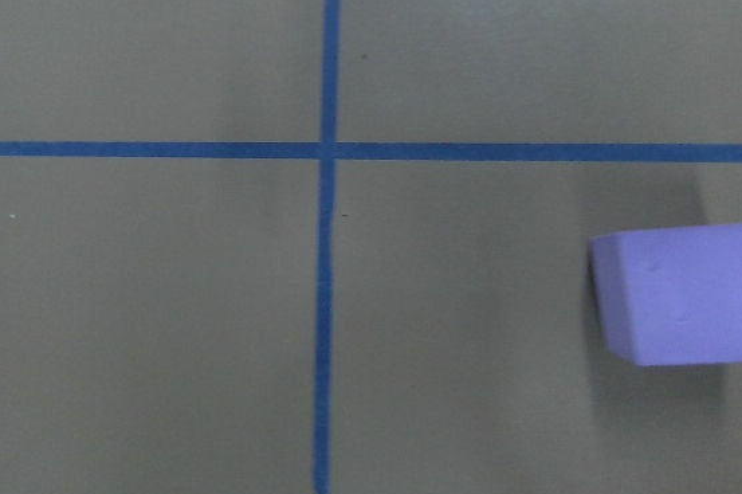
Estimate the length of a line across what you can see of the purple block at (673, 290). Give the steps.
Actual size ~ 6.1 cm
Edge pixels: (670, 229), (678, 364)
Apparent size = sqrt((678 - 670)**2 + (364 - 229)**2) = 135 px
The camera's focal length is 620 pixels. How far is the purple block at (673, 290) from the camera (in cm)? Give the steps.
Distance = focal length * actual size / apparent size = 620 * 6.1 / 135 = 28.0 cm
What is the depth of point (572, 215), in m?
0.347
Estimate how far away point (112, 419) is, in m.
0.391
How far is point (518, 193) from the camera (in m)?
0.354
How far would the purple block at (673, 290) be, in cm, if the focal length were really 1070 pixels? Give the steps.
Distance = focal length * actual size / apparent size = 1070 * 6.1 / 135 = 48.3 cm
